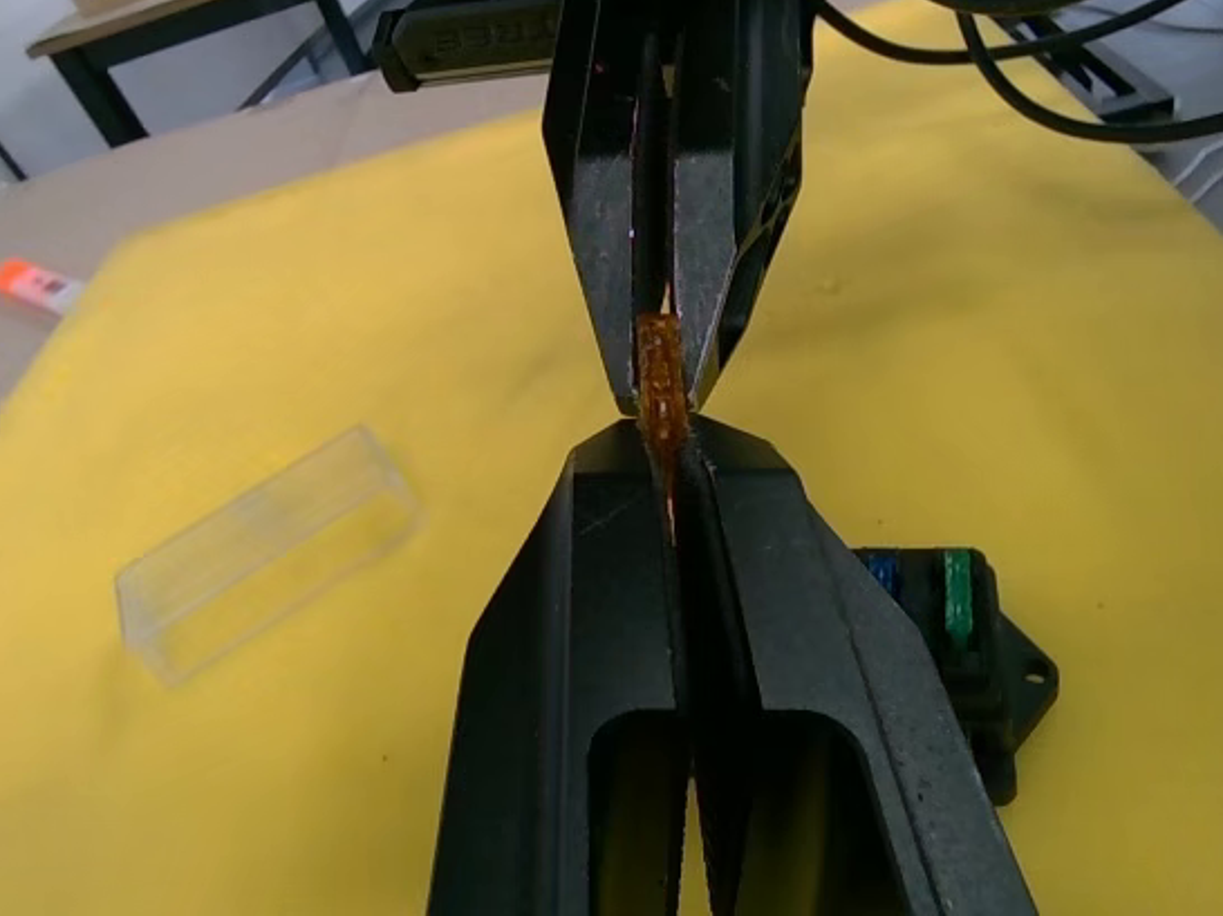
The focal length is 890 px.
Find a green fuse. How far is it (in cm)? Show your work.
Pixel: (955, 558)
Edges: (958, 549), (958, 650)
Span in pixels = 650 - 549 = 101 px
Real span ≈ 1.9 cm
Distance = focal length · real span / span in pixels = 890 · 1.9 / 101 = 16.7 cm
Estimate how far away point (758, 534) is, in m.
0.071
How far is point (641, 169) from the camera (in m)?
0.116
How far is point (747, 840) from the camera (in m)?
0.064
